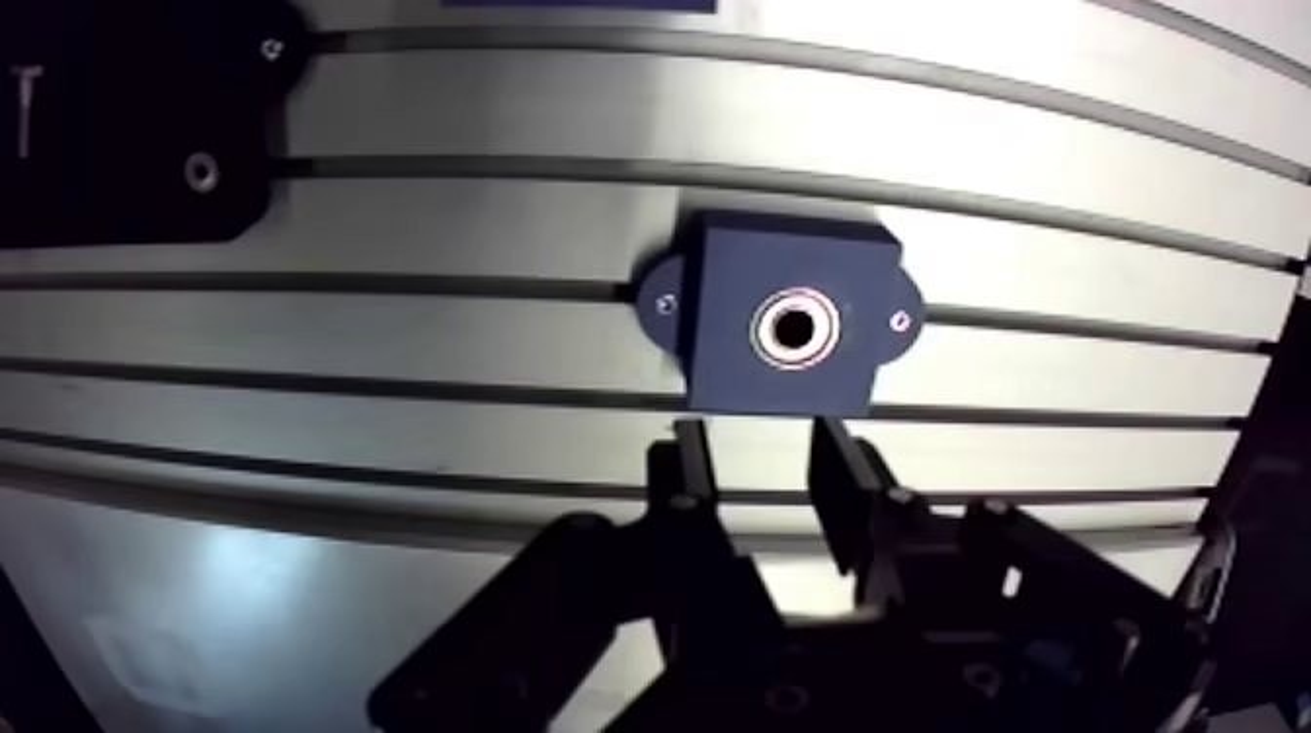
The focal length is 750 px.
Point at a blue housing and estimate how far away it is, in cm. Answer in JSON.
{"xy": [732, 273], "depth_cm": 26.8}
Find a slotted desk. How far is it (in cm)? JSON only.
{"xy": [391, 328], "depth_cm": 30.7}
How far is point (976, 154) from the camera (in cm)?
26.6
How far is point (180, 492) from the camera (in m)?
0.354
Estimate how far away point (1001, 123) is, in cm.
25.9
